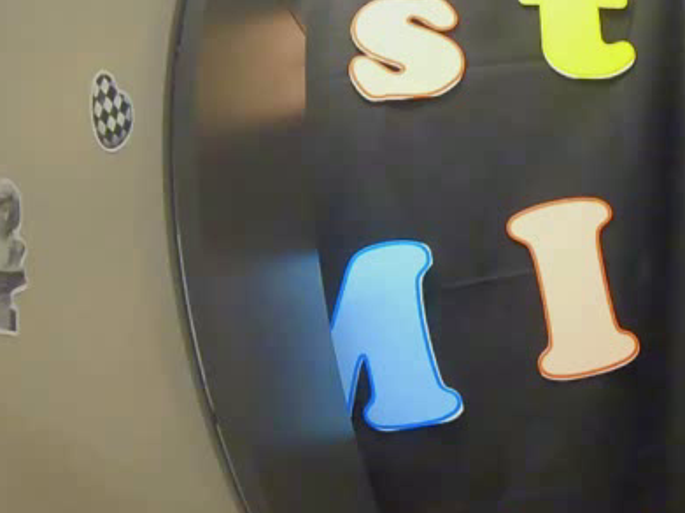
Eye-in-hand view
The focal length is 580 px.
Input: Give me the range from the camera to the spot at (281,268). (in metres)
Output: 0.497
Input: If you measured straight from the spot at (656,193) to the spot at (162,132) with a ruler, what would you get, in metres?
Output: 0.766
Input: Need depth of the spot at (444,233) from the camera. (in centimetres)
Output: 83.4
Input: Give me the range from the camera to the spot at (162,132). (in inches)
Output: 13.2
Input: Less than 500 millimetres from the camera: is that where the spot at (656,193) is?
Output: no
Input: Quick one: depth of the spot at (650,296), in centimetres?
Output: 78.2
